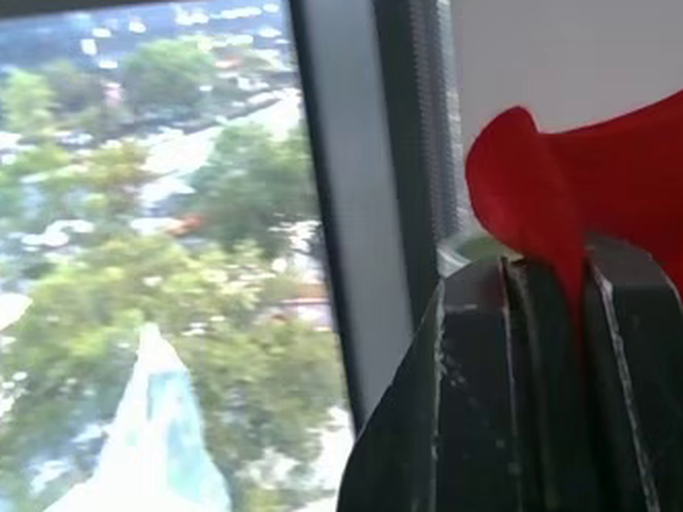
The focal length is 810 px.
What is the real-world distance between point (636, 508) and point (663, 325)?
1.8 centimetres

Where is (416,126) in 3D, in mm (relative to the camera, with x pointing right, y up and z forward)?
(73, 125, 775)

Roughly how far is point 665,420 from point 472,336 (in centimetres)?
1.8

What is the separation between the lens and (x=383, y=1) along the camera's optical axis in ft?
2.407

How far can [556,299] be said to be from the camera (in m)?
0.075

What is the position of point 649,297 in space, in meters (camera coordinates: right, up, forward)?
(0.028, -0.004, 0.071)

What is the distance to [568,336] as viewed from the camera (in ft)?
0.233

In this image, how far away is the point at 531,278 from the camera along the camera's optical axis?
0.078 metres

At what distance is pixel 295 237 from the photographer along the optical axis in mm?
817

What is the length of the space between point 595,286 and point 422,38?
707 mm

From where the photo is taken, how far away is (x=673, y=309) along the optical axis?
0.070m

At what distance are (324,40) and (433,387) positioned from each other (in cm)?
70.9

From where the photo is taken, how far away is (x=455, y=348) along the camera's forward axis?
0.227ft

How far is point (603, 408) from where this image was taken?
64 mm

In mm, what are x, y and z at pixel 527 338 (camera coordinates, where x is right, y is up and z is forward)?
(17, -7, 72)

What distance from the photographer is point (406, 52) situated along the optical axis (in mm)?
752
